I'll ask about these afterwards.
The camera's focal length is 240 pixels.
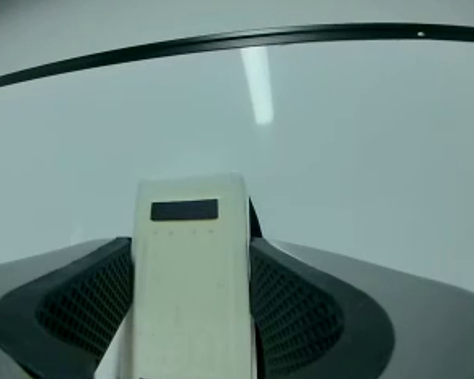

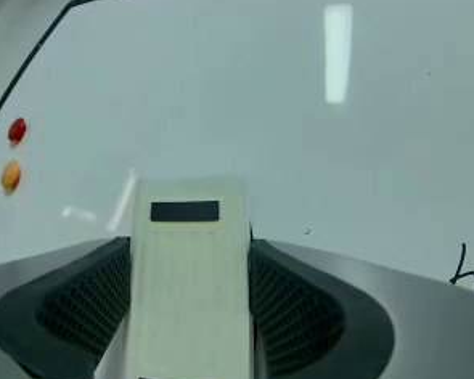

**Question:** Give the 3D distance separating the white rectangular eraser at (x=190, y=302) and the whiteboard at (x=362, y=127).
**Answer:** 121 millimeters.

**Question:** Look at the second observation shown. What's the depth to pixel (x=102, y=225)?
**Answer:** 153 millimeters.

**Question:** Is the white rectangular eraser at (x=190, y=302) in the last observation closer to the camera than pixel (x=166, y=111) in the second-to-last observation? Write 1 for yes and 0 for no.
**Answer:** 1

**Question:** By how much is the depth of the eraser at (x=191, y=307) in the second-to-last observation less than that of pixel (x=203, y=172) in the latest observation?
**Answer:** 40 millimeters.

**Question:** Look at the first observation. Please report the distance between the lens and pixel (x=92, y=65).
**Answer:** 184 millimeters.

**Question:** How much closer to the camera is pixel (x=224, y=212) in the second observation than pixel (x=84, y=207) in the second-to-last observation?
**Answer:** 39 millimeters.

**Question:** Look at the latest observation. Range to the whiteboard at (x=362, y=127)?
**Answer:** 129 millimeters.

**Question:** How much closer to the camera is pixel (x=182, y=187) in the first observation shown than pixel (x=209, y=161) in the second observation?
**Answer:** 31 millimeters.

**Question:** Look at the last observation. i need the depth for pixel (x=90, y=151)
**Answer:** 172 millimeters.

